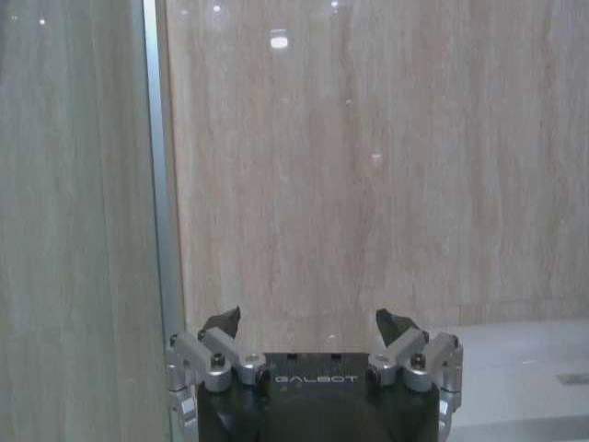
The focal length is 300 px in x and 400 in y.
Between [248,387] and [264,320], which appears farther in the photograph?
[264,320]

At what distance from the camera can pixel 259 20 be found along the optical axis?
0.580 metres

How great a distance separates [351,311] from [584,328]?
36.7 cm

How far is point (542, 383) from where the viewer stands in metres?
0.349

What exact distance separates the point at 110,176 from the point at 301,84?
0.385 meters

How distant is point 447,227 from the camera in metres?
0.580

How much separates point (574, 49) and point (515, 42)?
0.372ft

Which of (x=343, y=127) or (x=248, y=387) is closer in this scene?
(x=248, y=387)

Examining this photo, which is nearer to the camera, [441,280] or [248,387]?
[248,387]

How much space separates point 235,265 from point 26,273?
15.67 inches

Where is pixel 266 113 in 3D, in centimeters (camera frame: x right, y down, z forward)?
(-5.7, -16.4, 58.0)

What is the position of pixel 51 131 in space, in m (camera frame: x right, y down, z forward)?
(-0.461, -0.135, 0.562)

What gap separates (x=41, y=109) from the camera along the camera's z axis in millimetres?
561

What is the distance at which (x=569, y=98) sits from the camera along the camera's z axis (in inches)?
22.40

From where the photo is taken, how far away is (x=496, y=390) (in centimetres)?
34.8

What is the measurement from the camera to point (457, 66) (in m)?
0.569

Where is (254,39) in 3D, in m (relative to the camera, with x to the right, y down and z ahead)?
(-0.080, -0.274, 0.581)

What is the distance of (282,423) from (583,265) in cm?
73.4

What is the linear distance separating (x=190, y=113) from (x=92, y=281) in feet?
1.000

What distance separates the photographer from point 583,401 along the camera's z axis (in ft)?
1.059

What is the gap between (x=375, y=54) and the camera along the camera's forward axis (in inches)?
22.51
